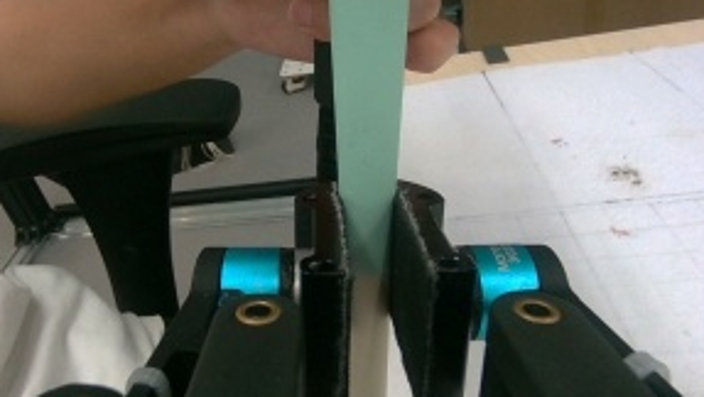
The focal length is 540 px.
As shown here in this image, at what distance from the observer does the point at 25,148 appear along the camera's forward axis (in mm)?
384

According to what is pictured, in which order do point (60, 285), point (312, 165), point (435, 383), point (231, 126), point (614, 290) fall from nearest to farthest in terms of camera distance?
1. point (435, 383)
2. point (614, 290)
3. point (60, 285)
4. point (231, 126)
5. point (312, 165)

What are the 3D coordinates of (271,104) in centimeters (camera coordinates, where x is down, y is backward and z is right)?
(-35.1, -197.4, -30.4)

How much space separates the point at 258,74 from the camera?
2.247m

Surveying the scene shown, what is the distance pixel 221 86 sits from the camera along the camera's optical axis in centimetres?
43.3

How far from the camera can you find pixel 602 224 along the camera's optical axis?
0.982 ft

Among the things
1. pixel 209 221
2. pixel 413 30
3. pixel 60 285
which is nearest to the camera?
pixel 413 30

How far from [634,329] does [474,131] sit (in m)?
0.194

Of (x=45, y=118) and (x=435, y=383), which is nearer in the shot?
(x=435, y=383)

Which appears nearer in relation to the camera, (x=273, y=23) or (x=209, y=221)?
(x=273, y=23)

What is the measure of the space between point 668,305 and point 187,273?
3.658ft

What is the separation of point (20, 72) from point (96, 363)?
184 millimetres

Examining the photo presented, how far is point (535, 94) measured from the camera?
17.13 inches

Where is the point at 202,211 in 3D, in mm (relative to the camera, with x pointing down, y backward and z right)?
(37, -1420, -407)

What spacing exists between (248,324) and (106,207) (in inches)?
16.87

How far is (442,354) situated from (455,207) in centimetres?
25.3

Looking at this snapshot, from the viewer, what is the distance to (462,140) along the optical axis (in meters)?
0.390

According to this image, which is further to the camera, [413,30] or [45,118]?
[45,118]

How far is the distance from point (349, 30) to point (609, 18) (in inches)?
78.93

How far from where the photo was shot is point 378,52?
0.298 ft

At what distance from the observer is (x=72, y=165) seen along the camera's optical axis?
15.55 inches

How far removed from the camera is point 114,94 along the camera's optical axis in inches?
12.98

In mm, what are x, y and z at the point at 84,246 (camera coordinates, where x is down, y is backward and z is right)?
(130, -1390, -727)
